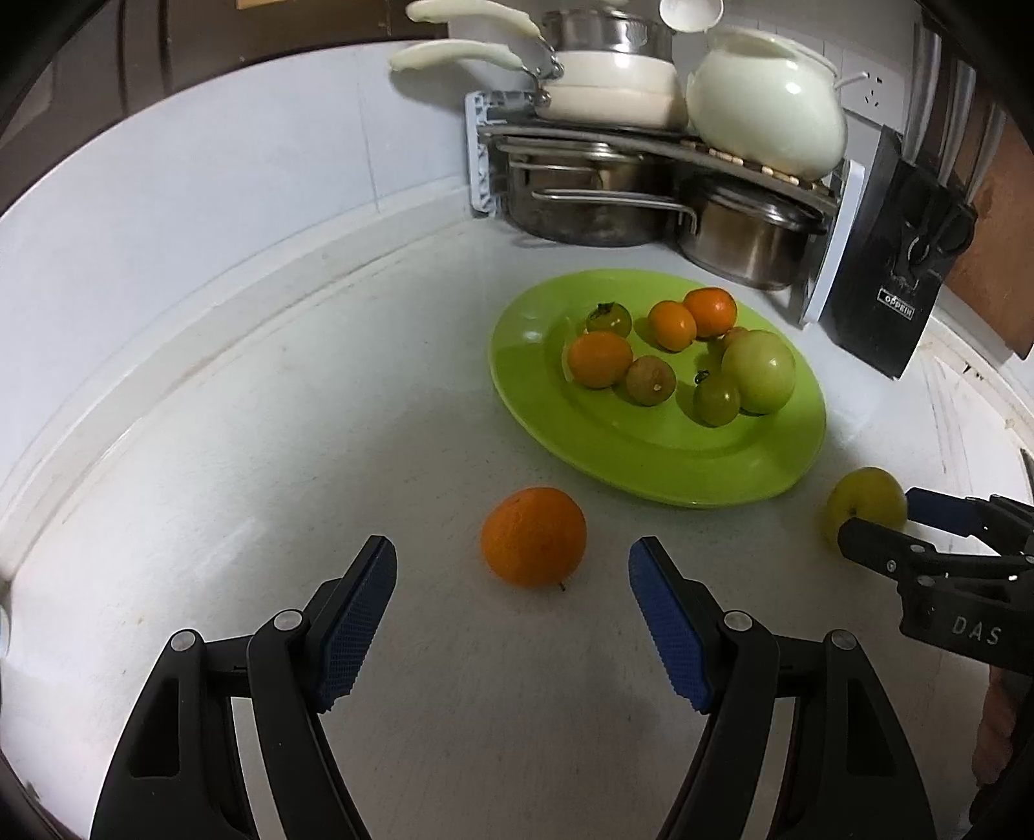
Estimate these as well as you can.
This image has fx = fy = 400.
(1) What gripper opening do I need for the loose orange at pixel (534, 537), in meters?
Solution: about 0.040 m
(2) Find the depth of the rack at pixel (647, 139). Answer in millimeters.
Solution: about 265 mm
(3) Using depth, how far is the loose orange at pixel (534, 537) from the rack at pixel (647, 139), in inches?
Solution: about 13.6 in
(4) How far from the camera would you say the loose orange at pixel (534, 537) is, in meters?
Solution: about 0.136 m
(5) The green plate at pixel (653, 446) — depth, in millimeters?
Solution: about 193 mm
